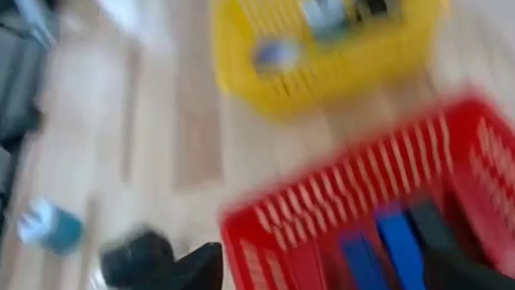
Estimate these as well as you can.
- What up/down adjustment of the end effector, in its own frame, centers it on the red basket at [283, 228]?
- down: 1.8 in
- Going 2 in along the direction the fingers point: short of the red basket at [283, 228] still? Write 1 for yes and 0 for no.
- 1
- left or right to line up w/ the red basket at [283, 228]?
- left
